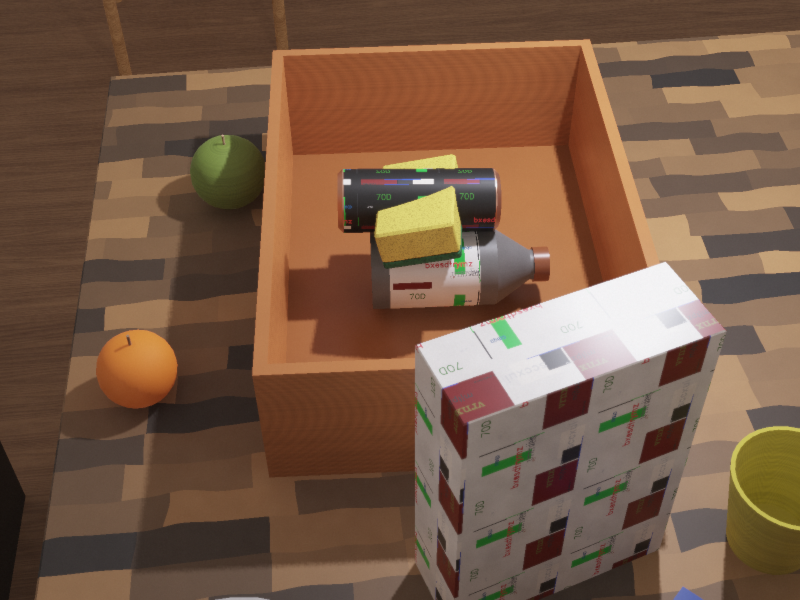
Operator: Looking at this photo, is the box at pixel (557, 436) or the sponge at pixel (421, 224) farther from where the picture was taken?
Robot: the sponge
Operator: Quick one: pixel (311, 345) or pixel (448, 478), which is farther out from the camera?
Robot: pixel (311, 345)
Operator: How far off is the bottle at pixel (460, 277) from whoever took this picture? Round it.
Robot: 35 in
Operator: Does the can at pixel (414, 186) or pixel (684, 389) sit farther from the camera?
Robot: the can at pixel (414, 186)
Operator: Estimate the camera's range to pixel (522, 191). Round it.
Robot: 41 in
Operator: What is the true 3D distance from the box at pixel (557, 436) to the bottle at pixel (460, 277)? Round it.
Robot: 12 in
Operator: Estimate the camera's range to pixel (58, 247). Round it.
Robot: 85 in
